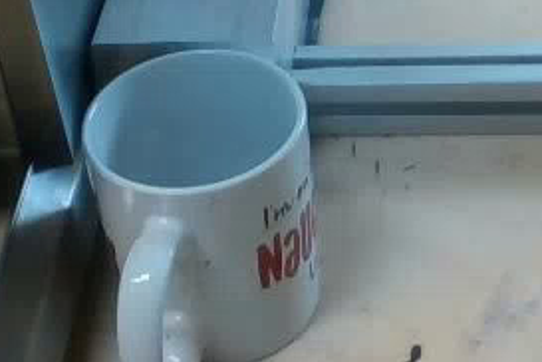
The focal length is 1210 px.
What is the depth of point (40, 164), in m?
0.489
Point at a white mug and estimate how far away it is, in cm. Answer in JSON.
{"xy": [207, 227], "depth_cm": 41.7}
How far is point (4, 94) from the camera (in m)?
0.473
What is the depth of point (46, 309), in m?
0.446
